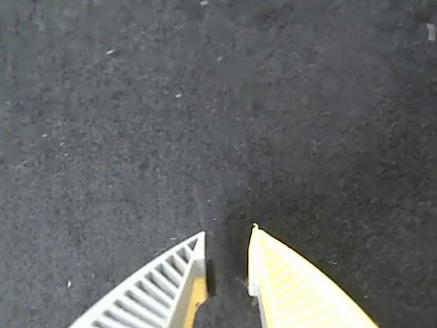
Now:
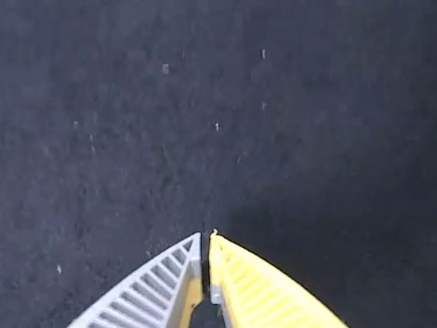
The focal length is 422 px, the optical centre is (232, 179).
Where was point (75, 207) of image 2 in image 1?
[67, 220]
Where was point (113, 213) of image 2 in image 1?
[104, 216]
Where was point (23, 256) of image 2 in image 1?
[34, 282]
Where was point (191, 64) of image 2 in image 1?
[134, 44]
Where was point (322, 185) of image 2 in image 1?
[304, 127]
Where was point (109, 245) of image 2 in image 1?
[109, 249]
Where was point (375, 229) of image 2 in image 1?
[377, 158]
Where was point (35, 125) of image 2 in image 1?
[8, 152]
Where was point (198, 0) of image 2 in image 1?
out of view
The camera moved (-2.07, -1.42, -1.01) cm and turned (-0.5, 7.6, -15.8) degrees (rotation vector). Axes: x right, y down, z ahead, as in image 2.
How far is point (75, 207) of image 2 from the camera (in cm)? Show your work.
In image 1: (67, 220)
Lens distortion: small
Without the rotation = (67, 220) rotated by (0.5, -7.6, 15.8) degrees = (-6, 161)
Disparity in x = -6 - 75 = -81 px
Pixels from centre = -6 - 232 = -238 px
Depth = (focal length * move right - pixels from centre * move ahead) / disparity = (422 * (-2.07) - (-238) * (-1.01)) / (-81) = (-873.54 - 240.38) / (-81) = -1113.92 / (-81) = 13.8 cm
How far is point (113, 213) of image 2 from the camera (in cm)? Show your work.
In image 1: (104, 216)
Lens distortion: small
Without the rotation = (104, 216) rotated by (0.5, -7.6, 15.8) degrees = (36, 168)
Disparity in x = 36 - 113 = -77 px
Pixels from centre = 36 - 232 = -196 px
Depth = (focal length * move right - pixels from centre * move ahead) / disparity = (422 * (-2.07) - (-196) * (-1.01)) / (-77) = (-873.54 - 197.96) / (-77) = -1071.5 / (-77) = 13.9 cm
